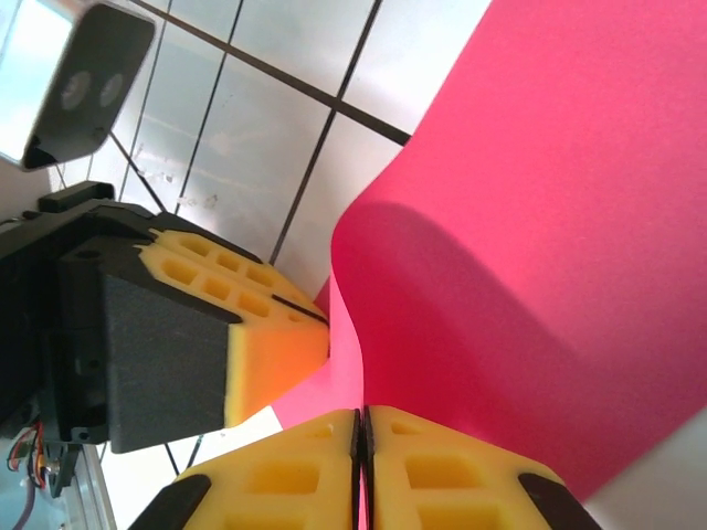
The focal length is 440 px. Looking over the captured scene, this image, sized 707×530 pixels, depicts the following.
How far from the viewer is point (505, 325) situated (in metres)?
0.106

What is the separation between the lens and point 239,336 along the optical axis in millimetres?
117

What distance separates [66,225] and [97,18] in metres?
0.056

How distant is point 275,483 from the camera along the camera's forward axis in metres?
0.072

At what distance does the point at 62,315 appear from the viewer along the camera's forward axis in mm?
116

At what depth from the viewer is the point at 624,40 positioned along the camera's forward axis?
0.300 ft

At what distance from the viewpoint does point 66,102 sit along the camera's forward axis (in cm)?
10.1

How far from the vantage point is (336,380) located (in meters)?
0.144

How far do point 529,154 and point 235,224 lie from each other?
13.6cm

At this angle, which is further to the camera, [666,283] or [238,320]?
[238,320]

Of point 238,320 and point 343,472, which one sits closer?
point 343,472

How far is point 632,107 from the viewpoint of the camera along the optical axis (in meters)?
0.090

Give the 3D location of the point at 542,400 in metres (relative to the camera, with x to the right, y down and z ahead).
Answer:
(0.043, 0.030, 0.098)

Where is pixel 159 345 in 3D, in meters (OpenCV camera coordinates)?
(-0.052, 0.020, 0.116)

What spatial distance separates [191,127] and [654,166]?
0.225 m

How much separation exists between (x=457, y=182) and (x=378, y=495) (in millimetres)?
83

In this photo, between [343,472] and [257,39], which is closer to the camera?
[343,472]

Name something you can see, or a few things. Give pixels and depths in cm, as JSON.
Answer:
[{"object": "sheet", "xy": [552, 221], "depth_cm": 9.9}]
